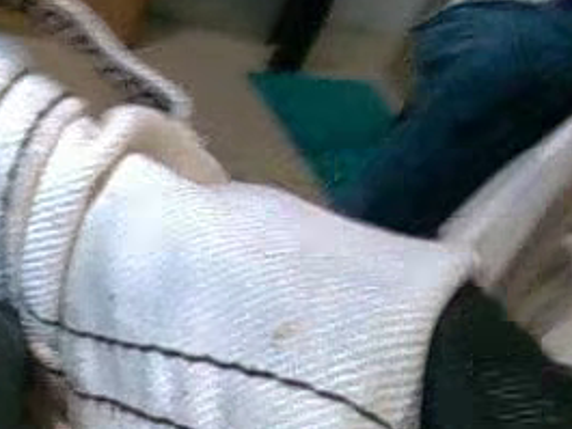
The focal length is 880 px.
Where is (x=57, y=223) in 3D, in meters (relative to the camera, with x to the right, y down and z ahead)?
(-0.025, 0.001, 0.093)

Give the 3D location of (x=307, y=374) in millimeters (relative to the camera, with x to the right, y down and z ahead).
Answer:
(2, 13, 74)

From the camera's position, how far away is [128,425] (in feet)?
0.274

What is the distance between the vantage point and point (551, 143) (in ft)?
1.591

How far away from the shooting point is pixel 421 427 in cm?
6.8

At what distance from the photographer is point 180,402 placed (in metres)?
0.080

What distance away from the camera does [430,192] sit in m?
0.561

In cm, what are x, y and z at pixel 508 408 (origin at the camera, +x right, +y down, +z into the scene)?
(1.6, 1.4, 6.6)

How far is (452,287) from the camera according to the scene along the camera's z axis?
73mm

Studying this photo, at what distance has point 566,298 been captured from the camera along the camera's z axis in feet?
1.609

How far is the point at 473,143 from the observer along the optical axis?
0.551 m

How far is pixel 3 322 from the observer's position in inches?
2.77
